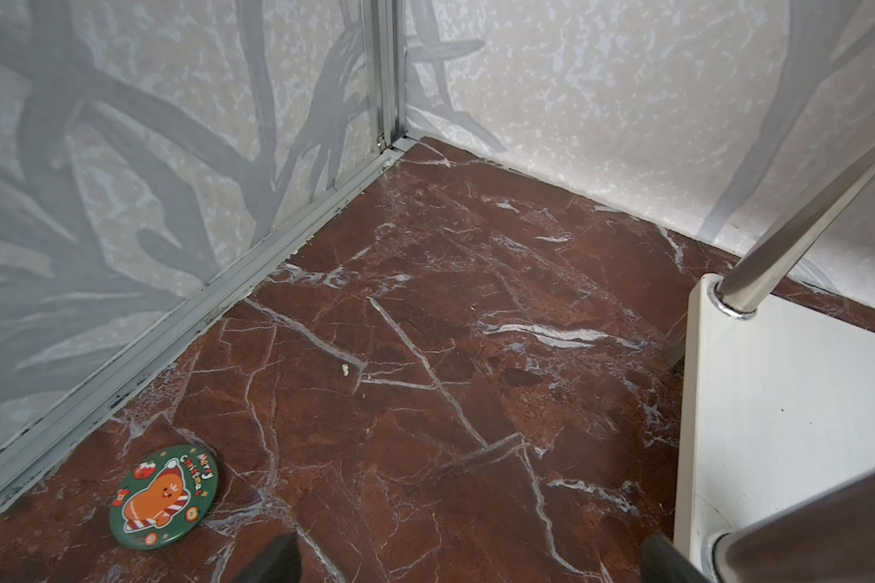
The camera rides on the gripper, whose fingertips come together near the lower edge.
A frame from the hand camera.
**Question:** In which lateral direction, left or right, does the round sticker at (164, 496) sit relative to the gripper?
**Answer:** left

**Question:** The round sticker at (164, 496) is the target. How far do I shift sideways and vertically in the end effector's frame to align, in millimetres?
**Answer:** left 158 millimetres, then down 74 millimetres

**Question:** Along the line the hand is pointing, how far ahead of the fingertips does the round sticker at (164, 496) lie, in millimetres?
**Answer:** roughly 88 millimetres

